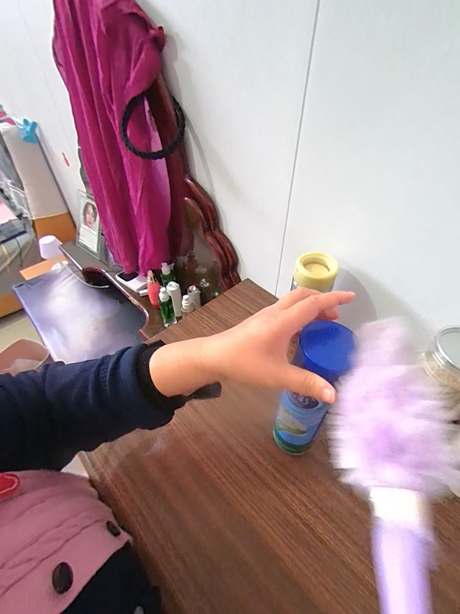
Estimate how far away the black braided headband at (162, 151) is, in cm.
59.1
